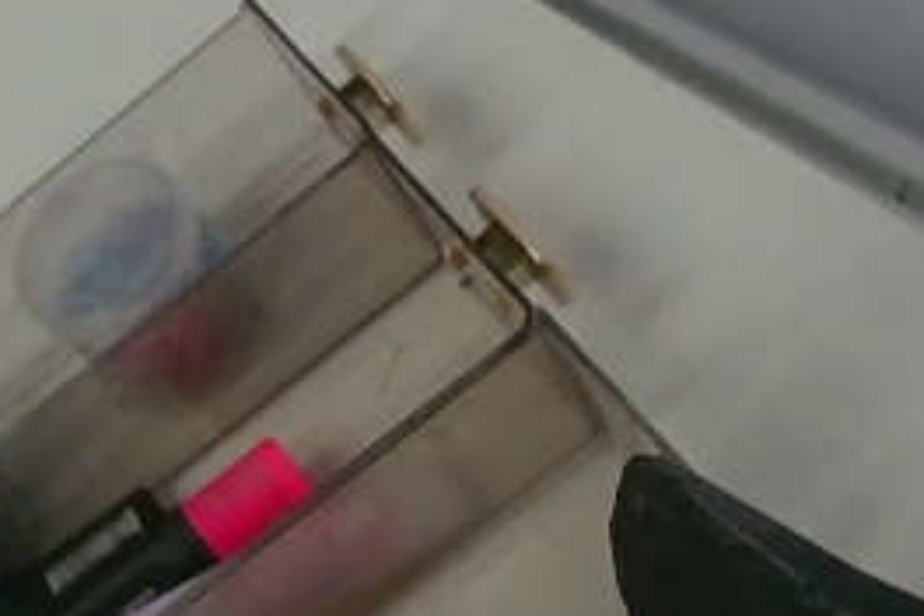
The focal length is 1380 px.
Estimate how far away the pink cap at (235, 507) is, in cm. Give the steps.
True size: about 3.3 cm
Opposite edges: (201, 535), (295, 462)
Size in pixels = sqrt((295 - 201)^2 + (535 - 462)^2) = 119 px
Distance from the camera = focal length * true size / size in pixels = 1380 * 3.3 / 119 = 38.3 cm
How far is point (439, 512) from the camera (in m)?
0.369
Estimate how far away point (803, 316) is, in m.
0.354
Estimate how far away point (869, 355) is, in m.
0.341
